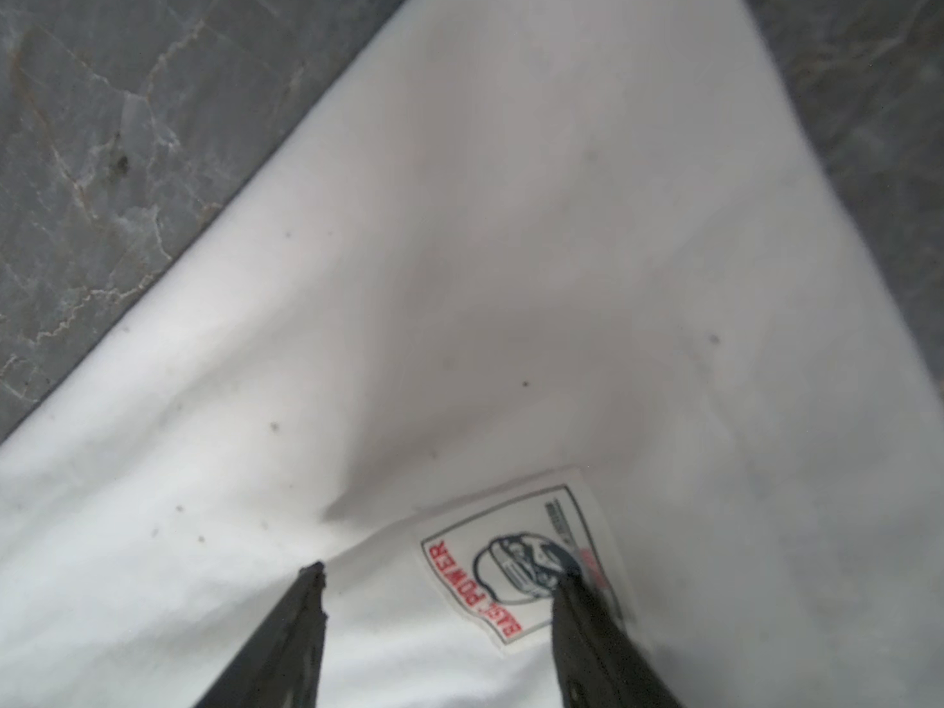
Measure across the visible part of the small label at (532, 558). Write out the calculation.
True size: about 4.2 cm
Edge pixels: (441, 588), (606, 535)
Size in pixels = sqrt((606 - 441)^2 + (588 - 535)^2) = 173 px
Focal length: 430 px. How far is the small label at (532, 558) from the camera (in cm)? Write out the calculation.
Depth = focal length * true size / size in pixels = 430 * 4.2 / 173 = 10.4 cm
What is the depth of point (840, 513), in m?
0.08
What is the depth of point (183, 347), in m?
0.11
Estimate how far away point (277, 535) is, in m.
0.12
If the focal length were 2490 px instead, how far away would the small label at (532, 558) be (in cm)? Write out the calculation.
Depth = focal length * true size / size in pixels = 2490 * 4.2 / 173 = 60.5 cm
